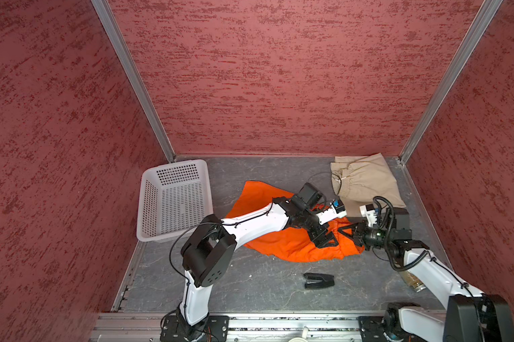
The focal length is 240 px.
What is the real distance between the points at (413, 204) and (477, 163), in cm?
30.6
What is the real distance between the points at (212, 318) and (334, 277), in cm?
42.8
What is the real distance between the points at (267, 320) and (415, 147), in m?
1.02
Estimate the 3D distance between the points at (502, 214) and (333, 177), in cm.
58.3
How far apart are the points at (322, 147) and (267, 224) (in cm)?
74.0
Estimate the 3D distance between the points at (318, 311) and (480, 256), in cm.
56.6
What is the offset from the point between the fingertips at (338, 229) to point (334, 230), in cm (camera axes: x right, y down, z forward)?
-1.4, 0.3, -0.3
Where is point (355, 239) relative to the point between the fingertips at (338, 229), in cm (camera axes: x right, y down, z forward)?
3.2, 1.4, -8.4
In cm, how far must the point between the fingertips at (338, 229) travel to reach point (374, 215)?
12.8
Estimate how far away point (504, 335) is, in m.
0.43
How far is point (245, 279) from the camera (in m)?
0.85
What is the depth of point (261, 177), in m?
1.15
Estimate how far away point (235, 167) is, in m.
1.19
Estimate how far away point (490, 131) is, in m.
0.78
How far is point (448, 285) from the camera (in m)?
0.49
